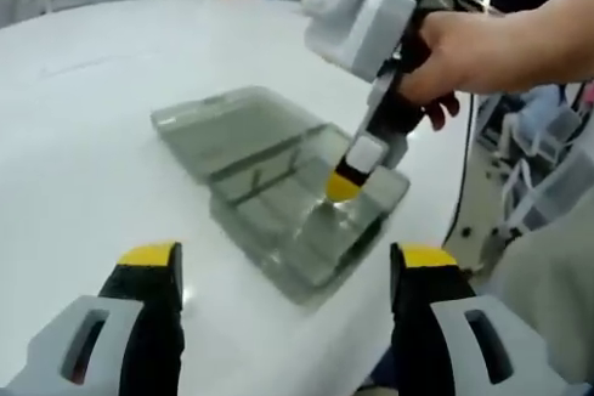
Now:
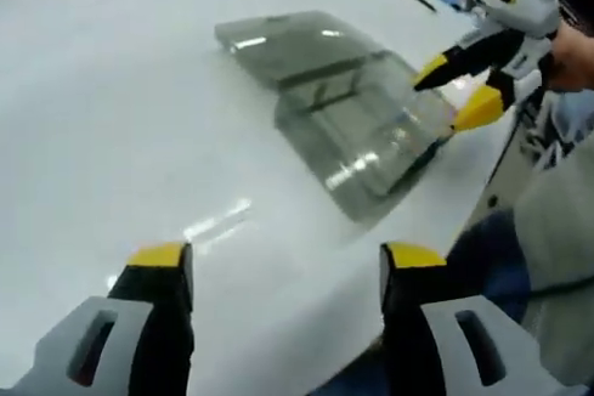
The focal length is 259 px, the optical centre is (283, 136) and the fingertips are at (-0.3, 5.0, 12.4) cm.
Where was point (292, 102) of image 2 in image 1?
[227, 192]
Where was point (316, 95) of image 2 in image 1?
[253, 180]
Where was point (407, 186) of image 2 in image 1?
[354, 263]
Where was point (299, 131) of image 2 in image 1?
[237, 221]
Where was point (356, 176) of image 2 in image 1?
[300, 259]
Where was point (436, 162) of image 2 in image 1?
[384, 233]
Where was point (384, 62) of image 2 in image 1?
[322, 136]
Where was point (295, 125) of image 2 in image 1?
[232, 215]
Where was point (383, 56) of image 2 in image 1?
[321, 130]
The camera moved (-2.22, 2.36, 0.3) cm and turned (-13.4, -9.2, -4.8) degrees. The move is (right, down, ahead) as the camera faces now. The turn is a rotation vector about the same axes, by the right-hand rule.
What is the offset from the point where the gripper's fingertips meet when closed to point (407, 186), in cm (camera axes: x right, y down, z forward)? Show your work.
Same point in image 1: (354, 263)
Lens distortion: too large to triangulate
Depth ~ 21.6 cm
Right of the camera ~ 11.5 cm
Down from the camera ~ 4.6 cm
Offset = (right, down, depth) - fingertips = (11.5, 4.6, 21.6) - (-0.3, 5.0, 12.4) = (11.8, -0.4, 9.2) cm
Between the fingers? no
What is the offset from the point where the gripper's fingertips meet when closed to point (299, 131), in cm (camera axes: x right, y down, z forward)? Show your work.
Same point in image 1: (237, 221)
Lens distortion: too large to triangulate
Depth ~ 20.1 cm
Right of the camera = (x - centre x) * depth / focal length = (299 - 283) * 20.1 / 259 = 1.2 cm
Down from the camera = (y - centre y) * depth / focal length = (131 - 136) * 20.1 / 259 = -0.4 cm
Offset = (right, down, depth) - fingertips = (1.2, -0.4, 20.1) - (-0.3, 5.0, 12.4) = (1.5, -5.4, 7.7) cm
Between the fingers? no
